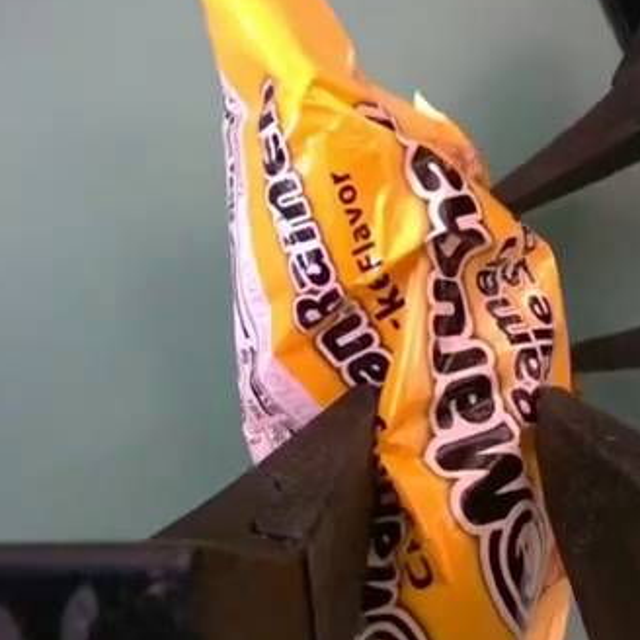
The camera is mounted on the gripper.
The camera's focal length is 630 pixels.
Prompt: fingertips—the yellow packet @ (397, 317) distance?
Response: Roughly 2.0 cm.

